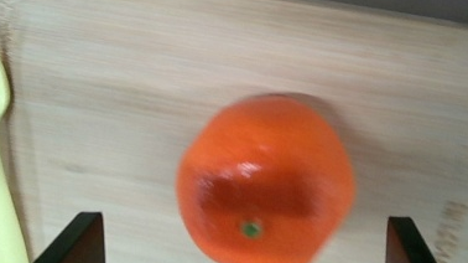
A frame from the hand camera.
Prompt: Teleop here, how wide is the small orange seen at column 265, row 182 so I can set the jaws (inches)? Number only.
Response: 2.6

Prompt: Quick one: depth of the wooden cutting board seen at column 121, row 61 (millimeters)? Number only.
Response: 234

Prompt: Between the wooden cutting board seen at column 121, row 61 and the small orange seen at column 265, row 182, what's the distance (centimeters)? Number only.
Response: 9.9

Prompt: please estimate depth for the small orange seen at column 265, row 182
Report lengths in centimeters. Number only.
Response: 18.5

